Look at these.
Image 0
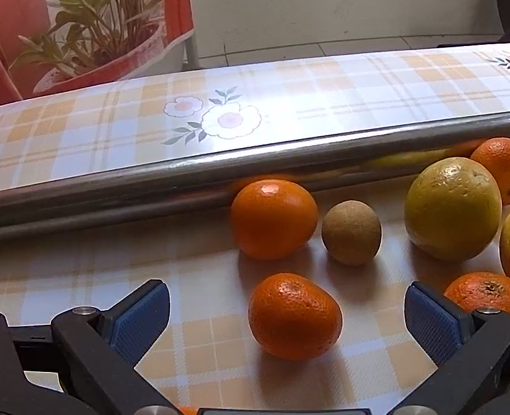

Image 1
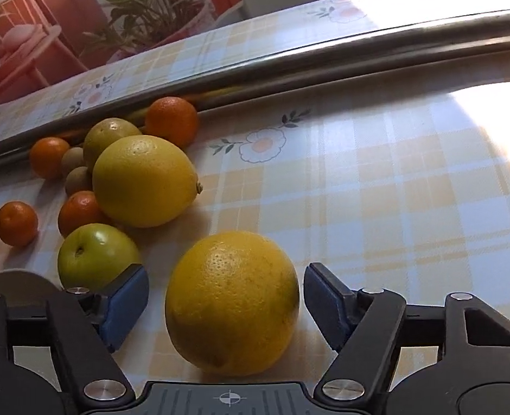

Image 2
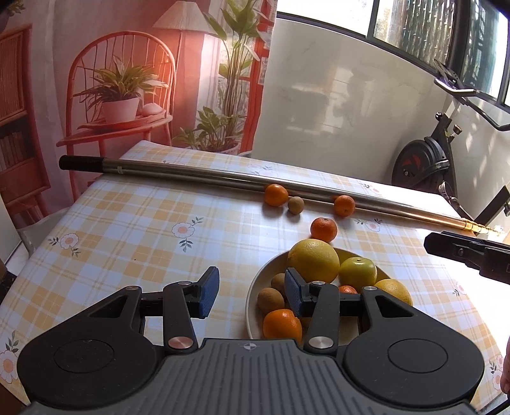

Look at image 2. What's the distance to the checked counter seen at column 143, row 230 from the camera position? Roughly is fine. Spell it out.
Thirty centimetres
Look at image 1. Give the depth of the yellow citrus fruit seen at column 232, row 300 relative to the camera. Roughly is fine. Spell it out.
Twelve centimetres
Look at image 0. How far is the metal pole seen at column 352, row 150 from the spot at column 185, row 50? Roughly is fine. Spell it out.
Ninety-six centimetres
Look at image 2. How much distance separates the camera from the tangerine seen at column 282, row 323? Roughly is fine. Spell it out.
Nineteen centimetres
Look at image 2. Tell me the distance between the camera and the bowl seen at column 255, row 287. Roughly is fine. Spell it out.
Twenty-three centimetres
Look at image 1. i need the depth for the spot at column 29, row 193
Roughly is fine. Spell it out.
Thirty-three centimetres
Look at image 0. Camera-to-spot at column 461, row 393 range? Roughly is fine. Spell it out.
Six centimetres
